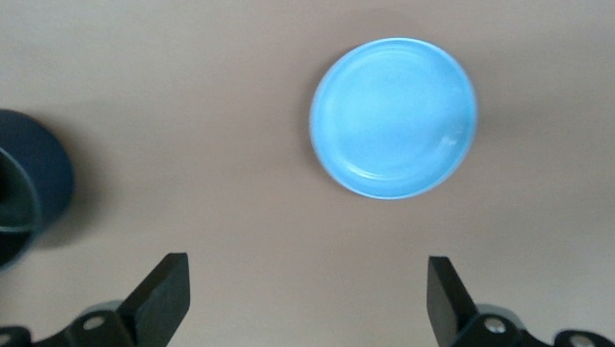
Q1. The blue plate at column 395, row 108 — depth?
A1. From the viewpoint of this photo, the blue plate at column 395, row 108 is 49.8 cm away.

Q2. need to line up on the blue plate at column 395, row 108, how much each way
A2. The in-plane displacement between the gripper axis and the blue plate at column 395, row 108 amounts to 8.3 cm to the right and 2.8 cm up.

